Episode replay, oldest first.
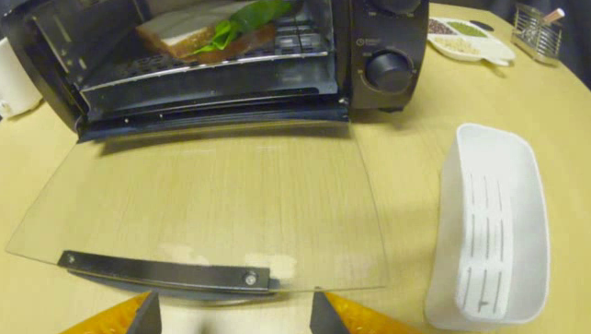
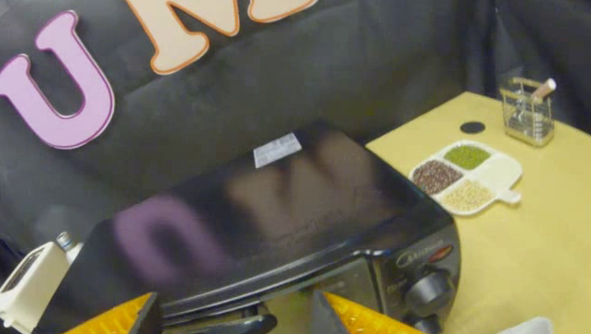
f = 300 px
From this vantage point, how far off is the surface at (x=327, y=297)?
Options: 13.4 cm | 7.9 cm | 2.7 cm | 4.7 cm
13.4 cm
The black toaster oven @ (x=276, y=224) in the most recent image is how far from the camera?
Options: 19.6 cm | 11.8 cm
19.6 cm
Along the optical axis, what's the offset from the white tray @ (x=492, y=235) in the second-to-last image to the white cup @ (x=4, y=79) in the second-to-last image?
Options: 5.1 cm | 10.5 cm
10.5 cm
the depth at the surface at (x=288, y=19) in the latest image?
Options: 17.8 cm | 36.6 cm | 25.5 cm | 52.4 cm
52.4 cm
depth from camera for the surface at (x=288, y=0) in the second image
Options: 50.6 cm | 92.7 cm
50.6 cm
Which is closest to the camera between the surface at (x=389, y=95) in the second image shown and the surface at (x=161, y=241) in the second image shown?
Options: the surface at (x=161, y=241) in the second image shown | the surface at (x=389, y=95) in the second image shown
the surface at (x=161, y=241) in the second image shown
